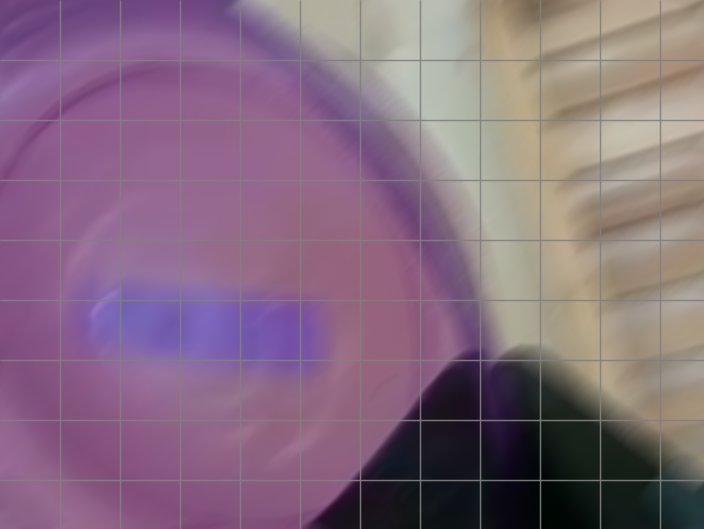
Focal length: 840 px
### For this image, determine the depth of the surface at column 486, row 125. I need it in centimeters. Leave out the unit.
35.6

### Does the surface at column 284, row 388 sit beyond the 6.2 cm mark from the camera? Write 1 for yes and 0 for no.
1

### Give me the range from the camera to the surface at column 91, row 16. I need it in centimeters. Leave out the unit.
11.5

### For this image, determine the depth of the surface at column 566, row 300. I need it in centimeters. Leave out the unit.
31.6

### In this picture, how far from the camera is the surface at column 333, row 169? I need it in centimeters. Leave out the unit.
12.4

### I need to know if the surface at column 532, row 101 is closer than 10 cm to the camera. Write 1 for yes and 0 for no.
0

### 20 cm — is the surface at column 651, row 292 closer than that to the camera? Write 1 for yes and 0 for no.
0

